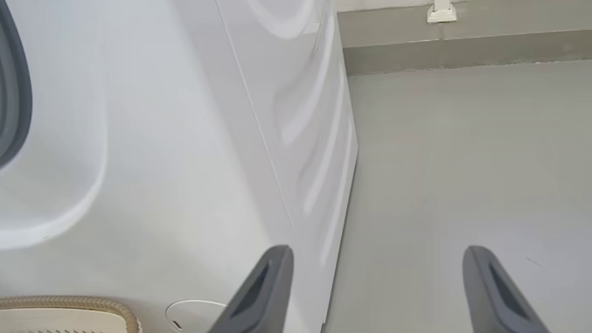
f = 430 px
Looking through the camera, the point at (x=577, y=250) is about 50.1 cm away.
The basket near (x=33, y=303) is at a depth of 49.5 cm.
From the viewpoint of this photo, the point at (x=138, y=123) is 31.4 cm away.
